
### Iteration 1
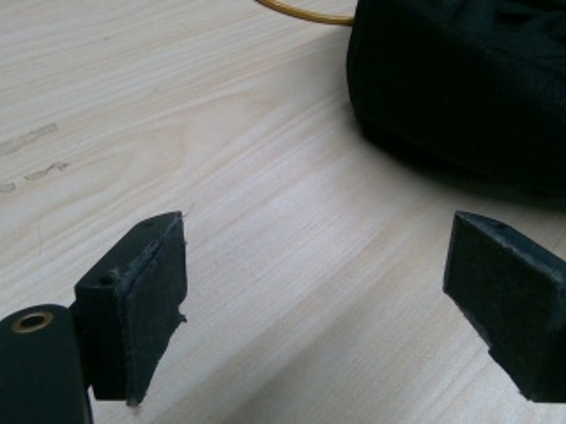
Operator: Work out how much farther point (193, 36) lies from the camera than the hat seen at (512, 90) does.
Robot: 0.093 m
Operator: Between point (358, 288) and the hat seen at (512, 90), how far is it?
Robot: 0.105 m

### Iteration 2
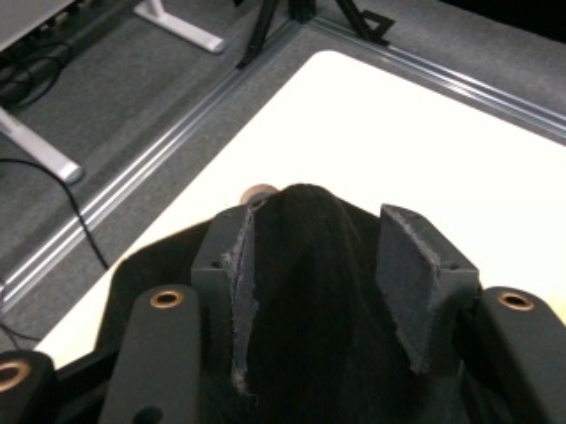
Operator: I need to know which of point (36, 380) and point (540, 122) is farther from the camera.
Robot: Point (540, 122)

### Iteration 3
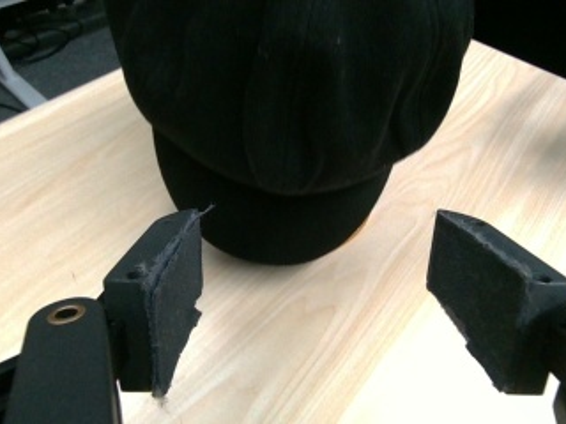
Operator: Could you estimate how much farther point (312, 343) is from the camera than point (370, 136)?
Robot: 0.085 m
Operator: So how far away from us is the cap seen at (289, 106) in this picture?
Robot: 0.172 m
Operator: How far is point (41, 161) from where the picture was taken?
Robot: 0.363 m
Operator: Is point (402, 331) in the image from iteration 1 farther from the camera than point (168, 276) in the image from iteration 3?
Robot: Yep
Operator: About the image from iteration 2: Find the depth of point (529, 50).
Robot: 1.403 m
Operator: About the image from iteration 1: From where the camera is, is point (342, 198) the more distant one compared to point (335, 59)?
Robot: Nope
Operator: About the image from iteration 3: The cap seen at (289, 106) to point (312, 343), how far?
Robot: 0.174 m
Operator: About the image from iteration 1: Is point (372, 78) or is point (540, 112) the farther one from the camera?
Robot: Point (372, 78)
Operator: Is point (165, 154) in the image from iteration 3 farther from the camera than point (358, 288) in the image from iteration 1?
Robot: Yep
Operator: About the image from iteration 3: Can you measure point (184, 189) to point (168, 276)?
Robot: 0.182 m
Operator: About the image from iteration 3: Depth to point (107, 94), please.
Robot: 0.429 m
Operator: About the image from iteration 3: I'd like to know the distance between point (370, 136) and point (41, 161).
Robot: 0.324 m
